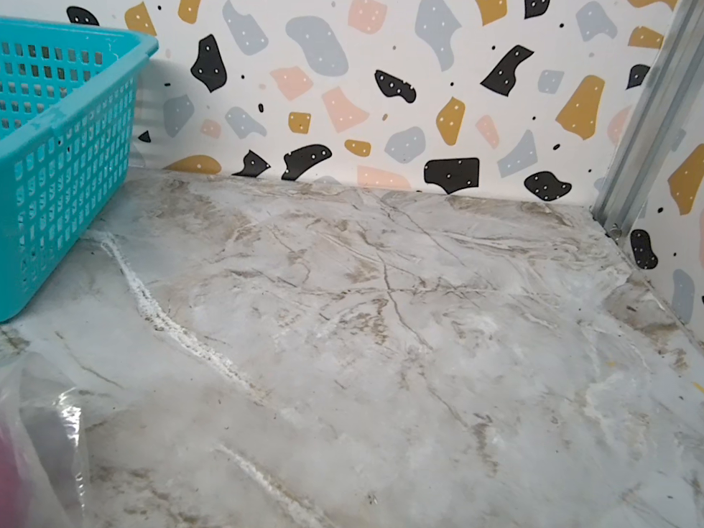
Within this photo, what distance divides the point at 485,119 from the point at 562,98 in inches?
2.76

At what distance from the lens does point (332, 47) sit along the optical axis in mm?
442

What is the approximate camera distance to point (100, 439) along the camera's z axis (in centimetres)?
21.6

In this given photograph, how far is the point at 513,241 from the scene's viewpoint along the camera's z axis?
16.22 inches

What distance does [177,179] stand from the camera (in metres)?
0.431

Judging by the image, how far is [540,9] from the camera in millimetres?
434

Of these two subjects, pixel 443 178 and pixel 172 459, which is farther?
pixel 443 178

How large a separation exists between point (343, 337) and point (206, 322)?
0.084 m

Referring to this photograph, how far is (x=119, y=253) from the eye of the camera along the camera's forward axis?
0.332 metres

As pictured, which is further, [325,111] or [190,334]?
[325,111]

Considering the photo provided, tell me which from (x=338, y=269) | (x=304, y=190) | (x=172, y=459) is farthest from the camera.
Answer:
(x=304, y=190)

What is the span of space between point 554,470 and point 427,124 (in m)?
0.328

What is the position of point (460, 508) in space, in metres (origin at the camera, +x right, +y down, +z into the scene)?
(0.048, 0.103, 0.213)

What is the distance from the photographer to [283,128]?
18.69 inches

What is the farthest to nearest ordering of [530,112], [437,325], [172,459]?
[530,112] > [437,325] > [172,459]

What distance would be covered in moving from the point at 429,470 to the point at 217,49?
0.378 m

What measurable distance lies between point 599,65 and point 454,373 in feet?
1.080

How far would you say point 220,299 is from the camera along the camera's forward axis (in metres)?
0.306

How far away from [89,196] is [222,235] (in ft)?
0.309

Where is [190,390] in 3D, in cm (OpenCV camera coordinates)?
(-8.5, 6.3, 24.6)

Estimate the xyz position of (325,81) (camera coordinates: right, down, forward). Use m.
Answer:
(-0.026, -0.155, 0.455)

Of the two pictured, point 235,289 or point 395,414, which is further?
point 235,289

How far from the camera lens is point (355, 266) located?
354 mm
